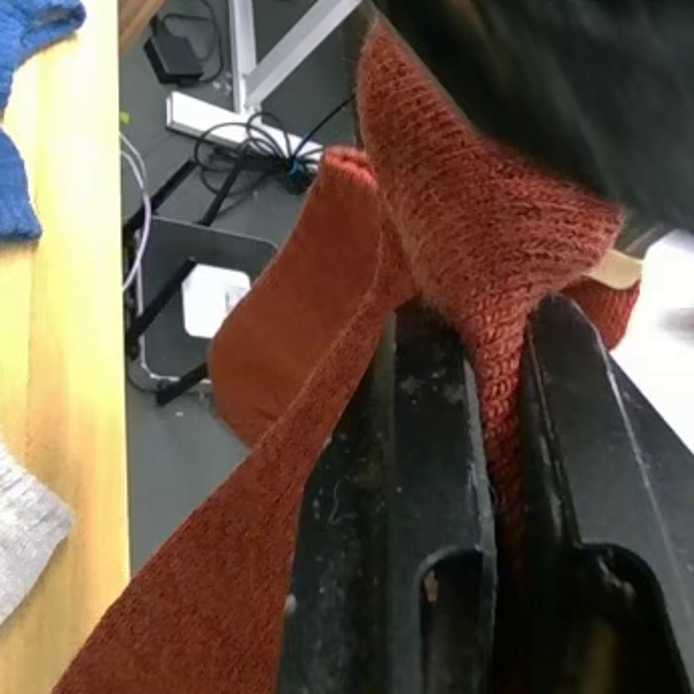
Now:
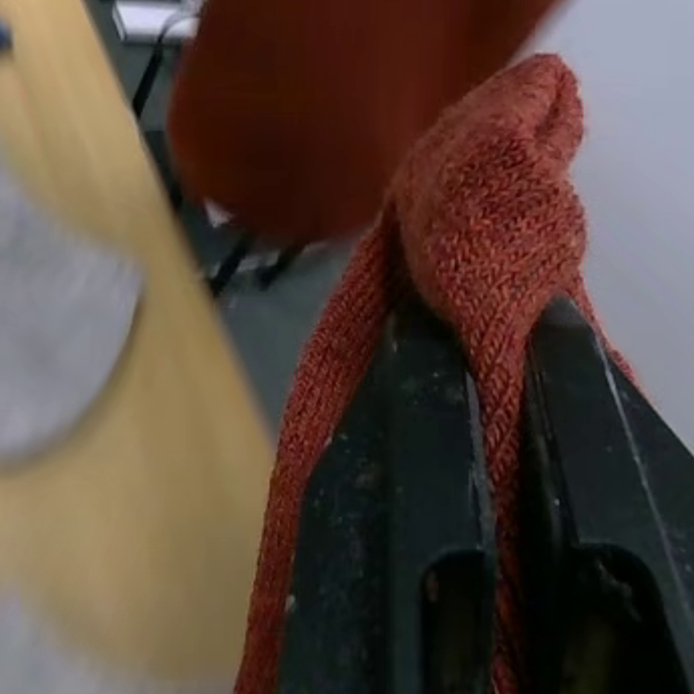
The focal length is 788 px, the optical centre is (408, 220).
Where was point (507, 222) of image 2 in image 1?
moved
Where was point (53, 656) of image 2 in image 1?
out of view
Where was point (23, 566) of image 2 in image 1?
out of view
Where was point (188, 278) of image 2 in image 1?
[117, 522]
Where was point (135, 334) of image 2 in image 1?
[45, 577]
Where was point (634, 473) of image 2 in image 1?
on the gripper
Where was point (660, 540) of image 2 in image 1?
on the gripper
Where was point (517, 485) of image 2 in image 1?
on the gripper
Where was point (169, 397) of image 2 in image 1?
[54, 654]
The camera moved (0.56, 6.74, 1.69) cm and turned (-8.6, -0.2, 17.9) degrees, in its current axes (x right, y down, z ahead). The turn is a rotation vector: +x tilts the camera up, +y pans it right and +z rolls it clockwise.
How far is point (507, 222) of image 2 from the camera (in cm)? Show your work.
Match in image 1: it moved, so can't triangulate
Depth by eye ≈ 7.7 cm
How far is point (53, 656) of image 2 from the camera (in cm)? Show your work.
Match in image 1: out of view, so can't triangulate
Depth by eye ≈ 18.2 cm
